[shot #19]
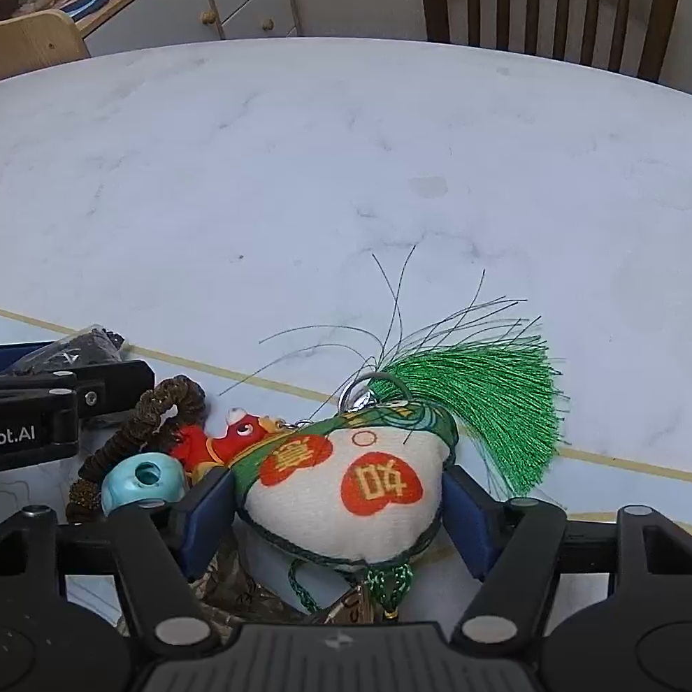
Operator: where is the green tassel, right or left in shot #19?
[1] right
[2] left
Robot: [1]
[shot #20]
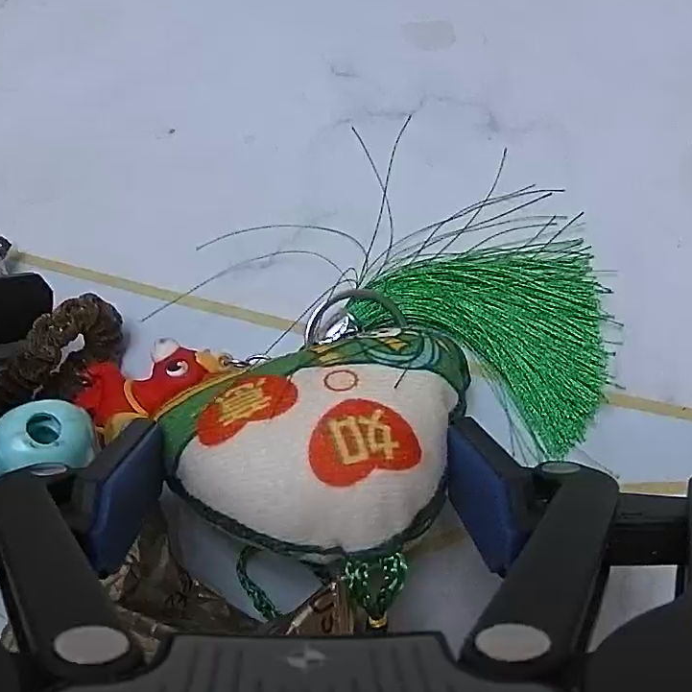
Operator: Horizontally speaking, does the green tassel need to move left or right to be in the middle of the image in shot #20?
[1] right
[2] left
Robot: [2]
